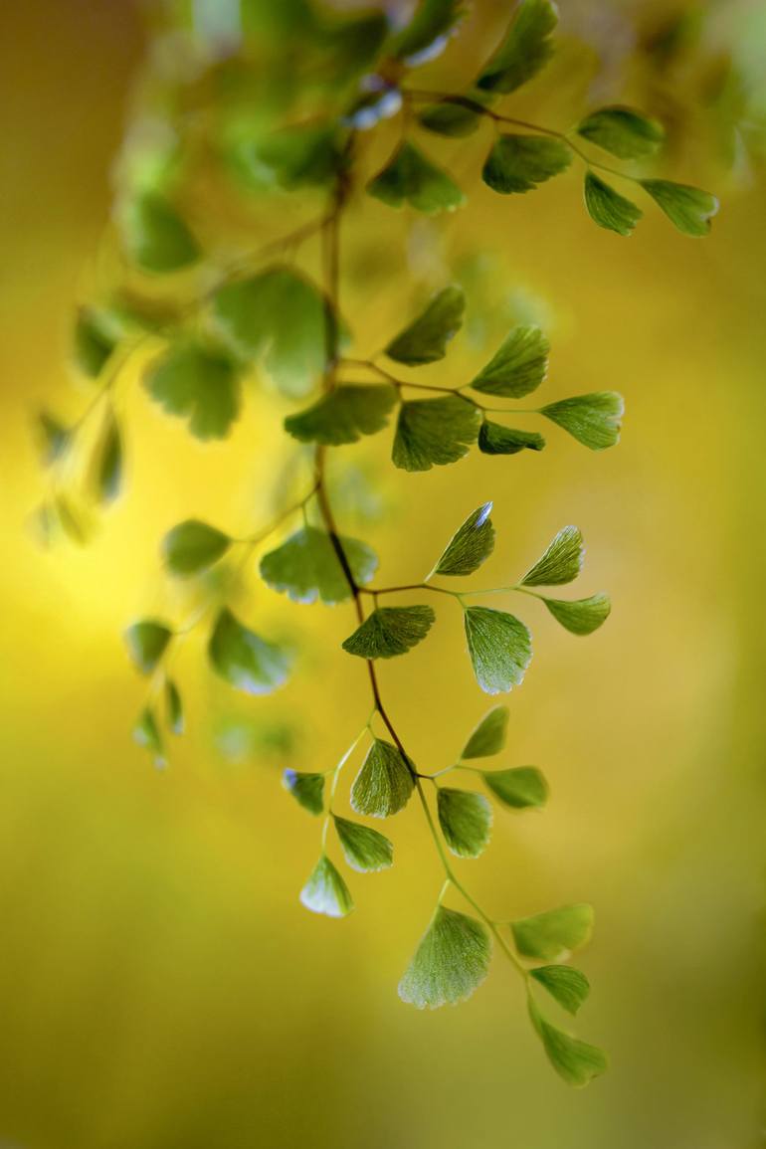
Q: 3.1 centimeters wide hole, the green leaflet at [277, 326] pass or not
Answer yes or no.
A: yes
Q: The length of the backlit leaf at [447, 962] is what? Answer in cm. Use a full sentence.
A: Judging from the image, the backlit leaf at [447, 962] is about 1.1 centimeters long.
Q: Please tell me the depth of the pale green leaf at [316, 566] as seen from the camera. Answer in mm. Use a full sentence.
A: Measured from the camera, the pale green leaf at [316, 566] is 119 millimeters away.
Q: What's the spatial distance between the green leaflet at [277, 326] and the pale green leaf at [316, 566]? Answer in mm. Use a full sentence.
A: The Euclidean distance from the green leaflet at [277, 326] to the pale green leaf at [316, 566] measures 38 millimeters.
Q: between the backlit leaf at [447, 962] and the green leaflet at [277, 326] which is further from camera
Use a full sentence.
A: Of the backlit leaf at [447, 962] and the green leaflet at [277, 326], the one with the larger depth is the green leaflet.
